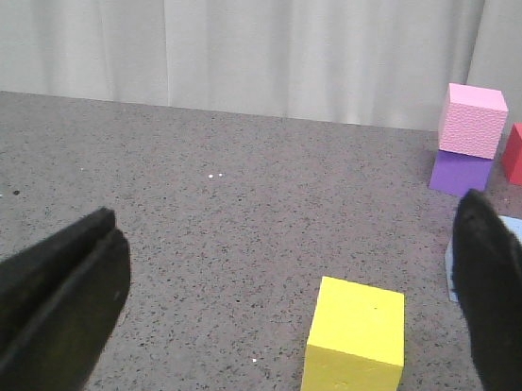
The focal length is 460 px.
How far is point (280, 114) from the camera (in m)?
0.718
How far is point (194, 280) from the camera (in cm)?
40.6
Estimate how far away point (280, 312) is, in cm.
38.4
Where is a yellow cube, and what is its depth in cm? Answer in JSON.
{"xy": [356, 334], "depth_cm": 29.7}
